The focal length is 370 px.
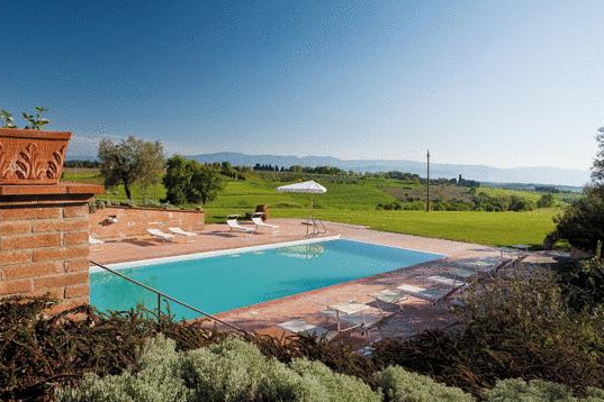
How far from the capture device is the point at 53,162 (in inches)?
96.4

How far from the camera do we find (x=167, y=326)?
8.08 ft

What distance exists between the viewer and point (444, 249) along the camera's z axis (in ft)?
54.4

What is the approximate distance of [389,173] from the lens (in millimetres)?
70385

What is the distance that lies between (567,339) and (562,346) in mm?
418

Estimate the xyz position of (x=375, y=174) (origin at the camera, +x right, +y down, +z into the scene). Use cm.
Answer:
(1363, -489, 6843)

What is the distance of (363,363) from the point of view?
2.75 metres

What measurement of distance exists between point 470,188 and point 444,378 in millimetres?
63688

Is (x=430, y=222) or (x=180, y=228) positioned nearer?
(x=180, y=228)

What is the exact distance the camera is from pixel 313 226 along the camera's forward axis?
21355mm

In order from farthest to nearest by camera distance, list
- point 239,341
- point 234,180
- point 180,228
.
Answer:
point 234,180
point 180,228
point 239,341

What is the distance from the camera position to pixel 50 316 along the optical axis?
2366mm

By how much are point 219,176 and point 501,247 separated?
19259 mm

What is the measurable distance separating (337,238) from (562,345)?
51.8 ft

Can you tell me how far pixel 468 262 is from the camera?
1364 cm

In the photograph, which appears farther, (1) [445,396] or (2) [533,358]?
(2) [533,358]

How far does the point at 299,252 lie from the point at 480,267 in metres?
7.45

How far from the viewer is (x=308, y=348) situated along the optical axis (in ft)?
8.69

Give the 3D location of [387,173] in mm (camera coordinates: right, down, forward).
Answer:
(16610, -5321, 71326)

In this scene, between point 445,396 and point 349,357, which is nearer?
point 445,396

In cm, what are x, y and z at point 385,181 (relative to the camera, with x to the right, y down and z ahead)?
(1352, -317, 5963)

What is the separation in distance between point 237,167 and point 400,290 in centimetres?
4586

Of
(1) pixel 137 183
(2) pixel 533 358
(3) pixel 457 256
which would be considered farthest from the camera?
(1) pixel 137 183
